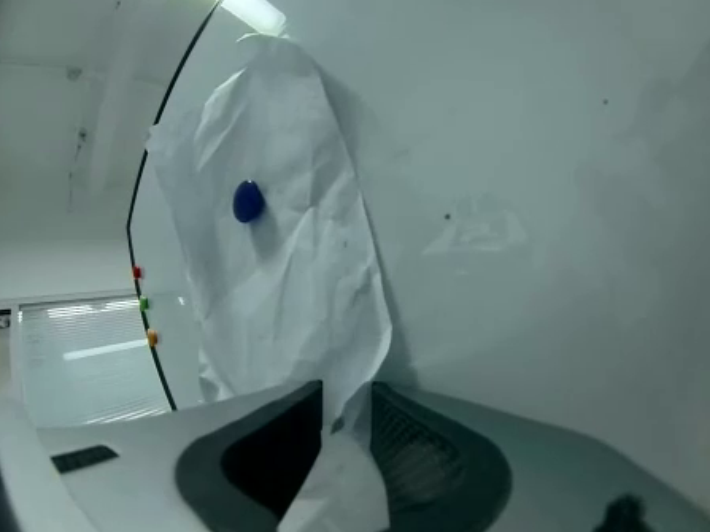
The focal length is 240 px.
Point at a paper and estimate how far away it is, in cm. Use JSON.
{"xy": [286, 288], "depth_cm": 13.9}
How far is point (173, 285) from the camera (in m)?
0.255
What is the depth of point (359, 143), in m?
0.112
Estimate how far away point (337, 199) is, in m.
0.120
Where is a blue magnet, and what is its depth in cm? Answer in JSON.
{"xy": [248, 204], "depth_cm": 15.0}
